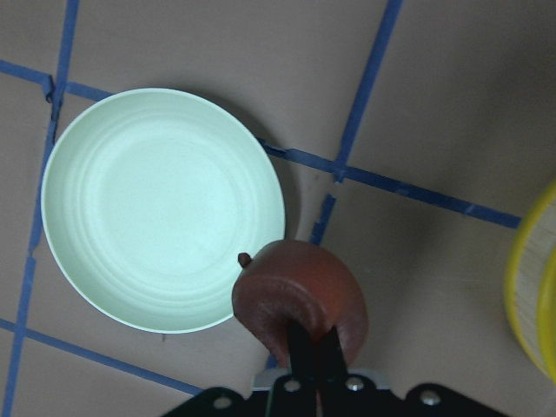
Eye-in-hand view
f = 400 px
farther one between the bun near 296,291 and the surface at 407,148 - the surface at 407,148
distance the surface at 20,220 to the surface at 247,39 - 26.1 centimeters
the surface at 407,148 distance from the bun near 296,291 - 21.1 centimeters
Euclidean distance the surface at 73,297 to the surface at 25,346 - 8.0 centimeters
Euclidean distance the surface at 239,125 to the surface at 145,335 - 22.0 centimeters
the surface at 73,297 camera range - 37.8 centimeters
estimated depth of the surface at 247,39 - 30.8 centimeters
